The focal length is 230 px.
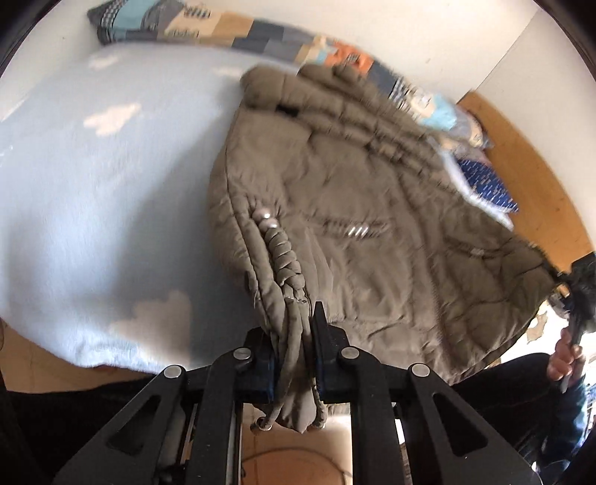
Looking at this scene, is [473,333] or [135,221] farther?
[473,333]

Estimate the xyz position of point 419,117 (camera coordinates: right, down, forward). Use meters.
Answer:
(0.517, -0.546, 0.739)

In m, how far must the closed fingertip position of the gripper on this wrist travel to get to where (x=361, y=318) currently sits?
0.086

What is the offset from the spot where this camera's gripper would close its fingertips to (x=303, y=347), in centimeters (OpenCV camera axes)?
(0.4, 0.8, -3.9)

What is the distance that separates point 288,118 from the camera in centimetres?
27.9

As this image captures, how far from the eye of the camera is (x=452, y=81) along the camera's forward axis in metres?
0.908

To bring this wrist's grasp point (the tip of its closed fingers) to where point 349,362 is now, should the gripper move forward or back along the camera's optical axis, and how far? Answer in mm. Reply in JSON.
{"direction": "back", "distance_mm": 61}

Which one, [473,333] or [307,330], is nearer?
[307,330]

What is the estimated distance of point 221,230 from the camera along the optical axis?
14.0 cm

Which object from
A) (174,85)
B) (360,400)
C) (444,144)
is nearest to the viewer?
(360,400)

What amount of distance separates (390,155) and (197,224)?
1.048 feet

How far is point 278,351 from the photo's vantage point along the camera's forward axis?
0.087 meters

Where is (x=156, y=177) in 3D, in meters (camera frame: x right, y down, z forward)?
(-0.145, -0.074, 0.198)

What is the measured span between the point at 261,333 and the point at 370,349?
133 millimetres

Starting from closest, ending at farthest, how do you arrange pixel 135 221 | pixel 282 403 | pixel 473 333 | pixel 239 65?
pixel 282 403 < pixel 135 221 < pixel 473 333 < pixel 239 65

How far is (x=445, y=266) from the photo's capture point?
0.884 feet

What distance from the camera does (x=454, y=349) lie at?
22.4 cm

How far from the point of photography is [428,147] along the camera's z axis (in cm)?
37.6

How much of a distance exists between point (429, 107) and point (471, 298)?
2.685ft

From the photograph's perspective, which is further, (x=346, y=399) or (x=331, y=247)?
(x=331, y=247)

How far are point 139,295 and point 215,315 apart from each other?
6.8 centimetres

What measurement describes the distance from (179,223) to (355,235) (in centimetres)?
16.7

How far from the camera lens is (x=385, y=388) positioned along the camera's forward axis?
0.183 feet

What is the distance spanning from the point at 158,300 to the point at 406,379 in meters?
0.177

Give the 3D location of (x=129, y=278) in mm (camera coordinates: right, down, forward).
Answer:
(-138, 25, 153)

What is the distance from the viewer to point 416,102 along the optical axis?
0.675 m

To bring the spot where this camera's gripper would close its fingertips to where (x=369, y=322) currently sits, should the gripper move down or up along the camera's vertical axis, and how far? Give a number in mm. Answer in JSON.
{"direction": "down", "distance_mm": 32}
